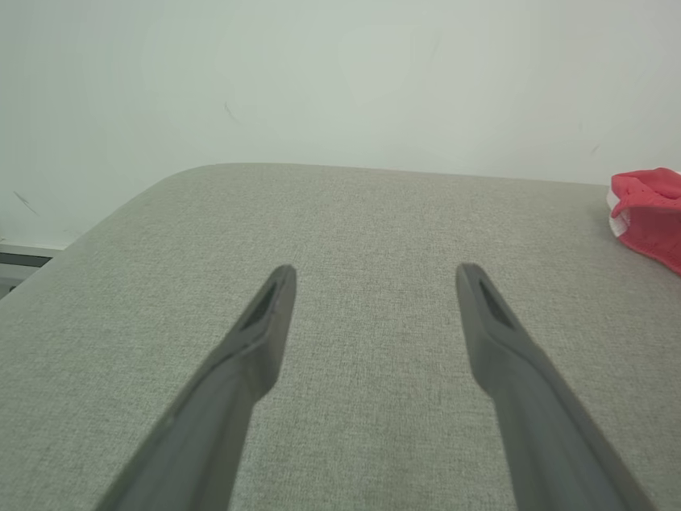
Q: How much farther off is the surface at (31, 194) than the surface at (526, 68)?
A: About 25.8cm
Q: Along the viewing direction, how far away is the surface at (263, 261)?
A: About 31.1cm
Q: Please tell me the depth of the surface at (421, 65) as seen from the camera.
A: About 57.1cm
Q: quick q: the surface at (431, 176) under 33cm from the cam?
A: No
